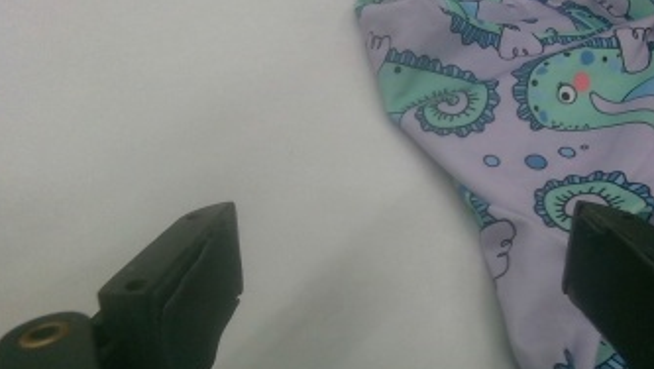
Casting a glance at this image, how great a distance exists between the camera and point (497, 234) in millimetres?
155

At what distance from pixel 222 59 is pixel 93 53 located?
0.187 ft

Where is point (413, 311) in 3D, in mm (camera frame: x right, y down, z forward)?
(30, 44, 145)

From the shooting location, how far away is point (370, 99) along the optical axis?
0.634ft

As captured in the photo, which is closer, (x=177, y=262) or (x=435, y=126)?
(x=177, y=262)

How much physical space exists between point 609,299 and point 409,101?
12.2cm

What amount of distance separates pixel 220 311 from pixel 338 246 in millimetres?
74

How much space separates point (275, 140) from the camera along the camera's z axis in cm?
18.0

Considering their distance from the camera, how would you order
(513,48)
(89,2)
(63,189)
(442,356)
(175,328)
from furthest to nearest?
1. (89,2)
2. (513,48)
3. (63,189)
4. (442,356)
5. (175,328)

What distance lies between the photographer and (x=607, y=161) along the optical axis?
0.170 m

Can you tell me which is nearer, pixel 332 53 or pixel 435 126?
pixel 435 126

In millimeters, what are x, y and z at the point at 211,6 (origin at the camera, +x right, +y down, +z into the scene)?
(-57, -89, 221)

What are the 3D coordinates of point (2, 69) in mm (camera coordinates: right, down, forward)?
(-138, -49, 195)

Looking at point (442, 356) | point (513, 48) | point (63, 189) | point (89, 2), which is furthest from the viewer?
point (89, 2)

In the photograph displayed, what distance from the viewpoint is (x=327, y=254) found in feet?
0.510

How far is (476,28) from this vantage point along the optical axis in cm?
20.3

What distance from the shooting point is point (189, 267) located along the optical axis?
0.250 ft

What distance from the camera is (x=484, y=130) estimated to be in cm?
17.6

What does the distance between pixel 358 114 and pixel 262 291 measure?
87mm

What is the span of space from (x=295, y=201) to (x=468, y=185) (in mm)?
68

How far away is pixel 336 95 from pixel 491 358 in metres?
0.125

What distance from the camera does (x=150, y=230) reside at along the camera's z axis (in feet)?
0.520
